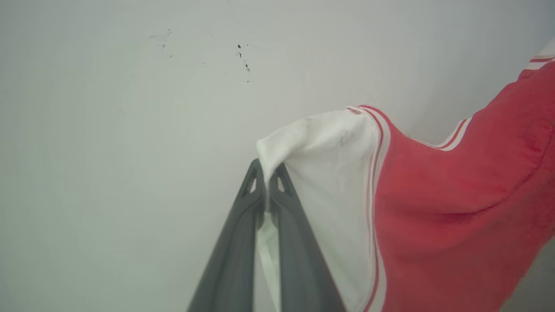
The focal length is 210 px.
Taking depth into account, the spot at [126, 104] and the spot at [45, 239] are 193 millimetres apart.
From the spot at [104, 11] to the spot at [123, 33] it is 32 millimetres.
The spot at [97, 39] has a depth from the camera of 233 millimetres.
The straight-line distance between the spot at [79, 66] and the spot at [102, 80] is 30 millimetres.
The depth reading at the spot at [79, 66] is 231 millimetres.
